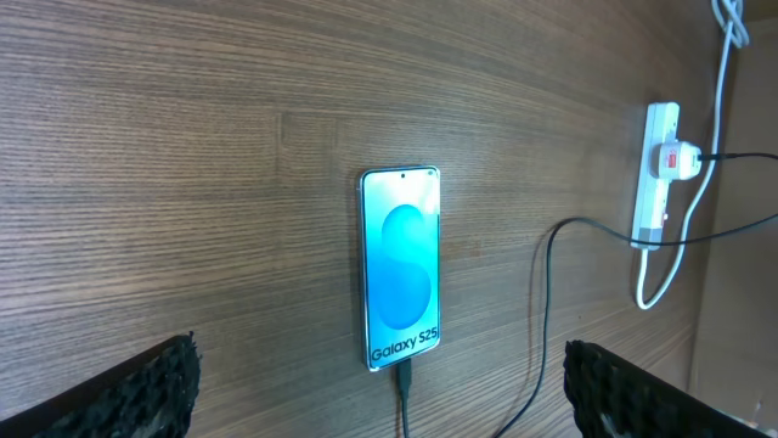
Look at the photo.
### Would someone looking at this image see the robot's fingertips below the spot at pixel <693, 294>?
Yes.

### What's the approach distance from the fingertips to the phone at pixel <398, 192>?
0.19 meters.

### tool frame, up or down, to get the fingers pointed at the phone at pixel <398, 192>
Down.

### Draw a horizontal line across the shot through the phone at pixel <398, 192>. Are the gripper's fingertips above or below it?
Below.

